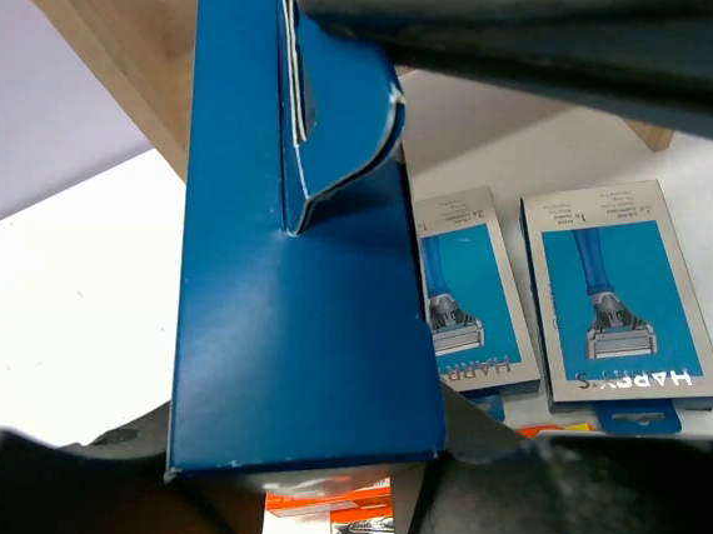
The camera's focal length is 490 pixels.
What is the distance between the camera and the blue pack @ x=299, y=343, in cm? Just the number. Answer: 7.4
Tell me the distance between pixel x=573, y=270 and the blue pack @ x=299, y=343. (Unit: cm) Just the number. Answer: 37.2
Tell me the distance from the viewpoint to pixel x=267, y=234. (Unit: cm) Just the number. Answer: 8.3
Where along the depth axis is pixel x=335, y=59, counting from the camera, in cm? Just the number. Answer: 6.9
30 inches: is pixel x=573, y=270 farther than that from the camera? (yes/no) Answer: no
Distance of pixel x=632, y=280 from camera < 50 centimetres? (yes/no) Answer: yes
